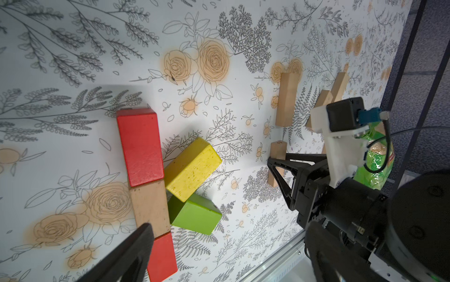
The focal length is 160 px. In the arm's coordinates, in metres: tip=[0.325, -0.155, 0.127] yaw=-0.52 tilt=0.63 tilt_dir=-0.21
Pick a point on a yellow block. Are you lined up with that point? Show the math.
Yellow block: at (186, 172)
Where the gripper would land if lowered vertically: (181, 174)
Gap right in the image ≈ 0.005 m
Gap up in the image ≈ 0.001 m
Image right, in the arm's axes = (cos(yaw), sin(yaw)) = (cos(-0.52), sin(-0.52)) = (0.868, -0.497)
Image up, in the arm's axes = (-sin(yaw), cos(yaw)) = (0.497, 0.868)
Move = gap right × image right + gap up × image up = 0.005 × (0.868, -0.497) + 0.001 × (0.497, 0.868) = (0.005, -0.002) m
Target = tip + move = (0.325, -0.155) + (0.005, -0.002) = (0.330, -0.157) m
Distance to move = √(0.005² + (-0.002)²) = 0.005 m
Lined up (within 0.02 m)? 0.005 < 0.02, so yes
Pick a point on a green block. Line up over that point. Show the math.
Green block: at (196, 214)
Where the gripper would land if lowered vertically: (181, 174)
Gap right in the image ≈ 0.013 m
Gap up in the image ≈ -0.053 m
Image right, in the arm's axes = (cos(yaw), sin(yaw)) = (cos(-0.52), sin(-0.52)) = (0.868, -0.497)
Image up, in the arm's axes = (-sin(yaw), cos(yaw)) = (0.497, 0.868)
Move = gap right × image right + gap up × image up = 0.013 × (0.868, -0.497) + (-0.053) × (0.497, 0.868) = (-0.015, -0.052) m
Target = tip + move = (0.325, -0.155) + (-0.015, -0.052) = (0.310, -0.207) m
Distance to move = √((-0.015)² + (-0.052)²) = 0.054 m
Lined up before moving (within 0.02 m)? 0.054 ≥ 0.02, so no
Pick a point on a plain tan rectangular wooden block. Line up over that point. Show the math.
Plain tan rectangular wooden block: at (289, 81)
Where the gripper would land if lowered vertically: (181, 174)
Gap right in the image ≈ 0.171 m
Gap up in the image ≈ 0.085 m
Image right, in the arm's axes = (cos(yaw), sin(yaw)) = (cos(-0.52), sin(-0.52)) = (0.868, -0.497)
Image up, in the arm's axes = (-sin(yaw), cos(yaw)) = (0.497, 0.868)
Move = gap right × image right + gap up × image up = 0.171 × (0.868, -0.497) + 0.085 × (0.497, 0.868) = (0.191, -0.011) m
Target = tip + move = (0.325, -0.155) + (0.191, -0.011) = (0.516, -0.166) m
Distance to move = √(0.191² + (-0.011)²) = 0.191 m
Lined up before moving (within 0.02 m)? 0.191 ≥ 0.02, so no
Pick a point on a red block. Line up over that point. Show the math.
Red block: at (136, 120)
Where the gripper would land if lowered vertically: (181, 174)
Gap right in the image ≈ -0.032 m
Gap up in the image ≈ 0.053 m
Image right, in the arm's axes = (cos(yaw), sin(yaw)) = (cos(-0.52), sin(-0.52)) = (0.868, -0.497)
Image up, in the arm's axes = (-sin(yaw), cos(yaw)) = (0.497, 0.868)
Move = gap right × image right + gap up × image up = -0.032 × (0.868, -0.497) + 0.053 × (0.497, 0.868) = (-0.001, 0.062) m
Target = tip + move = (0.325, -0.155) + (-0.001, 0.062) = (0.324, -0.093) m
Distance to move = √((-0.001)² + 0.062²) = 0.062 m
Lined up before moving (within 0.02 m)? 0.062 ≥ 0.02, so no
